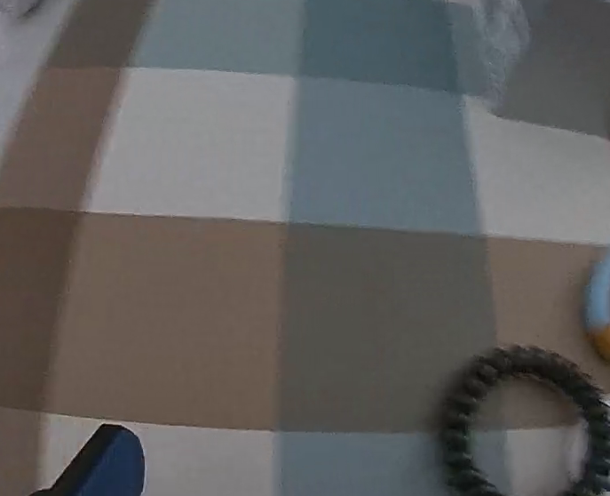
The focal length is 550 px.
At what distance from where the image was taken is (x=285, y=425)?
13.6 cm

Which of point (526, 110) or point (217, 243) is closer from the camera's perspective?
point (217, 243)

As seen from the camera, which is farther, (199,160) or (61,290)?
(199,160)

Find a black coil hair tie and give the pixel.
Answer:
(523, 439)

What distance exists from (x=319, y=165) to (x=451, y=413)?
8.8 cm

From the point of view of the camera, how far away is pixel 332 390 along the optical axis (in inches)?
5.56

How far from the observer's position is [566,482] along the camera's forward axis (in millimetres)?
130

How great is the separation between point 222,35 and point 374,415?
0.152 meters

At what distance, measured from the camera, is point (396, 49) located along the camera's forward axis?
20.6cm

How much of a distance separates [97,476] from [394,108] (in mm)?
154

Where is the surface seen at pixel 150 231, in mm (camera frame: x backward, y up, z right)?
(-161, 5, -47)

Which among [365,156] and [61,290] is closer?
[61,290]

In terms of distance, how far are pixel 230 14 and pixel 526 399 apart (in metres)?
0.181

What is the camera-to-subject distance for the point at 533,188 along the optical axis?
0.585 feet

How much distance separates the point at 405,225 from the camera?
0.549 feet

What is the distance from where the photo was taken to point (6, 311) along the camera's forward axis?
0.145 meters

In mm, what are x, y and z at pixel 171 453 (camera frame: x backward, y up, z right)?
(-131, -52, -35)

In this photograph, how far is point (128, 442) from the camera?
0.101m
